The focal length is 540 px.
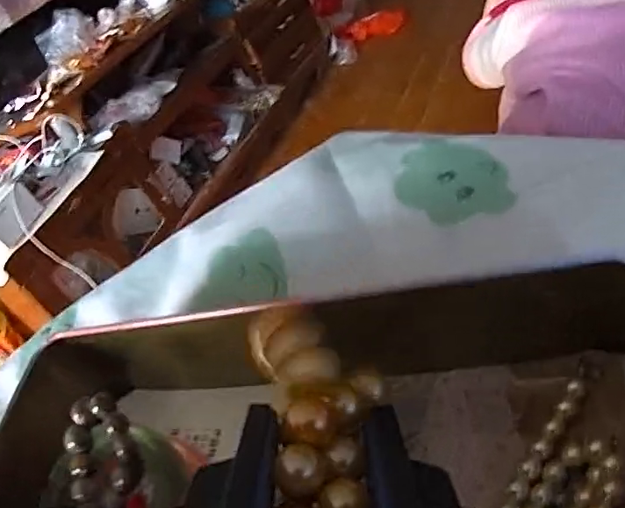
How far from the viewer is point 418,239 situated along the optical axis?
19.2 cm

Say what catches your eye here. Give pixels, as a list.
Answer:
- amber bead bracelet (321, 496)
- pale bead string (567, 478)

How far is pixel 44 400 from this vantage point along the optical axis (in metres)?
0.175

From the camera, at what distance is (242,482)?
0.296 ft

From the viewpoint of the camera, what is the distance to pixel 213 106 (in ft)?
4.993

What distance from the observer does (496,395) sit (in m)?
0.143

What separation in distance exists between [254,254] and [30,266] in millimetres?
916

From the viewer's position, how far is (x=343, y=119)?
1.608 m

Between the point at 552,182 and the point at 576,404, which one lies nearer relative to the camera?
the point at 576,404

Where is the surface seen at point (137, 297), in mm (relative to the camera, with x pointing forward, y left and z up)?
(242, 82, -20)

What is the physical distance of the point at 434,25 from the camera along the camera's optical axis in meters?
1.929

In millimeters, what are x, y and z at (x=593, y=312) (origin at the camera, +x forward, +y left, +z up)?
(123, -71, -14)

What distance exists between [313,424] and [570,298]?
6.9cm

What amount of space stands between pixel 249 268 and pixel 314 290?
3.6cm

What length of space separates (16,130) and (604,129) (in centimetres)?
120.9

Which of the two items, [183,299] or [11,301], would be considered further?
[11,301]

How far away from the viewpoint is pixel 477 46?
595mm

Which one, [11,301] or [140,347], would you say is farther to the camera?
[11,301]
